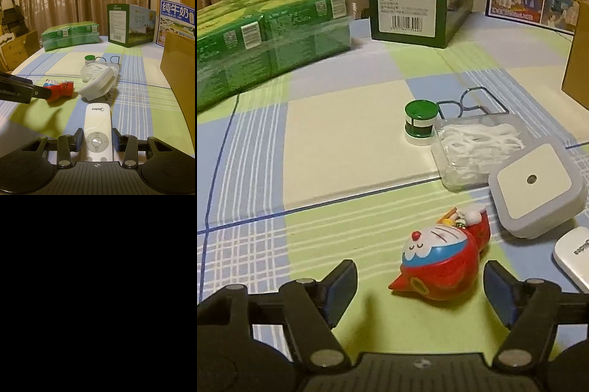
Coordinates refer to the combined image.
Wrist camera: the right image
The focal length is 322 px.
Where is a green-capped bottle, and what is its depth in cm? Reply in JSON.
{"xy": [420, 122], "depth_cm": 27.7}
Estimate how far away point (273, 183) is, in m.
0.256
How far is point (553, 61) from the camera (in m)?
0.456
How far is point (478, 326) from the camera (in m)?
0.179
